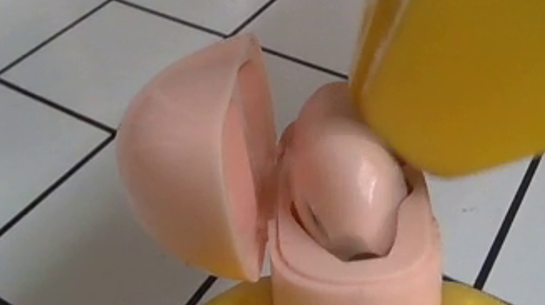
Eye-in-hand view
[request] Would the pale pink earbud need to be nudged right or left to be horizontally centred in the image?
A. right B. left
[reply] B
[request] Would the pale pink earbud be narrow enough to fit between fingers spread 30 mm apart?
A. Yes B. No
[reply] A
